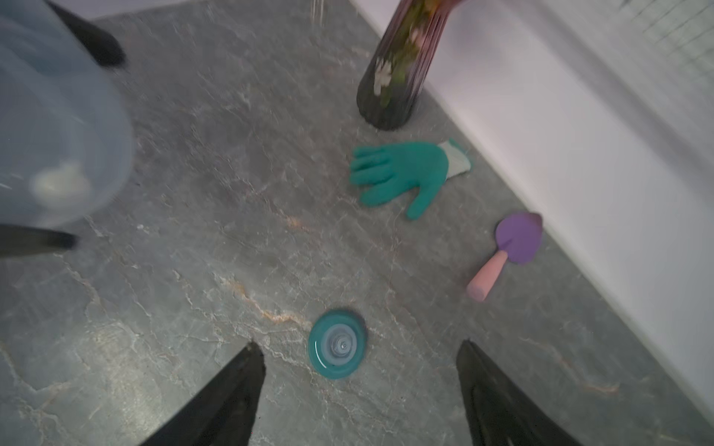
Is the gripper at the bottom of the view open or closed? The gripper is open, with a gap between its two dark fingers.
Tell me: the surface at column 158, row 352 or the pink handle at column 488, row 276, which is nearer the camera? The closer one is the surface at column 158, row 352.
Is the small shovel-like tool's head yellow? No, it's purple.
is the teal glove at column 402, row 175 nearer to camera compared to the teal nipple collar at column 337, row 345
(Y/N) N
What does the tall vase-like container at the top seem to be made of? Glass or clear plastic.
